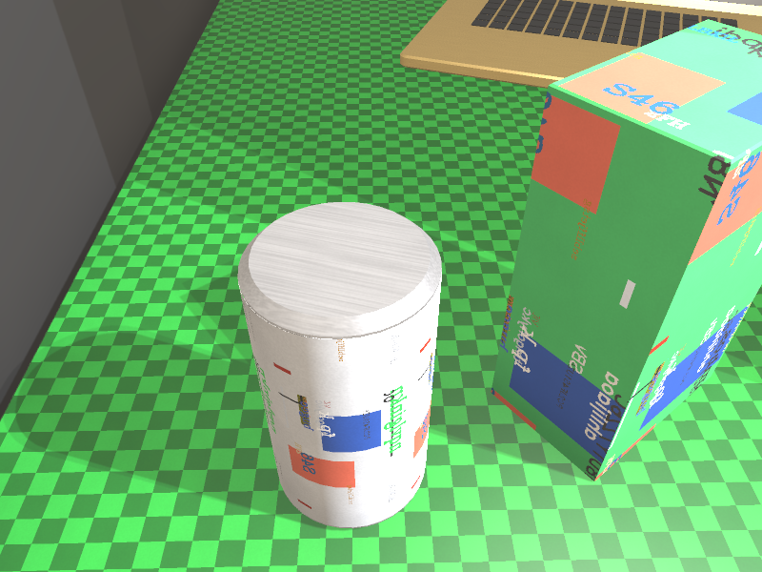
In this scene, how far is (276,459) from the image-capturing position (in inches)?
9.94

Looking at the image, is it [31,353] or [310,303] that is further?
[31,353]

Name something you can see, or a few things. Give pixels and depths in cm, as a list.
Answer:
- can [345, 356]: 18.3 cm

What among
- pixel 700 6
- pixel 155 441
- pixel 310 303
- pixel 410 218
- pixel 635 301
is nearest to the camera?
pixel 310 303

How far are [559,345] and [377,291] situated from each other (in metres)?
0.102

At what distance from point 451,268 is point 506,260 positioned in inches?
1.41

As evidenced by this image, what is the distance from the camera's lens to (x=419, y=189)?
0.447 metres

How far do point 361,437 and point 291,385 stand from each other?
0.032m

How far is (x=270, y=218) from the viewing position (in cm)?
42.0

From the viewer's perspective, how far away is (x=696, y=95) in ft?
0.640

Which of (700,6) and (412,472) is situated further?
(700,6)

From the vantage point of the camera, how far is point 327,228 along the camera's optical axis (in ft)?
0.687

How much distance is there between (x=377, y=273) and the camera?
0.631ft

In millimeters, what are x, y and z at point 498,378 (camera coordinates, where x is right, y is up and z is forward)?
(57, -45, 299)

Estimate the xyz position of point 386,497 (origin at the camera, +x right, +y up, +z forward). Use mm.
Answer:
(2, -83, 245)

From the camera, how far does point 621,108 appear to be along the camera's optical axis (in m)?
0.189

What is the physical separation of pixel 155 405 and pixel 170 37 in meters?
0.434

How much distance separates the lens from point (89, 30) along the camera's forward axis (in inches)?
16.83
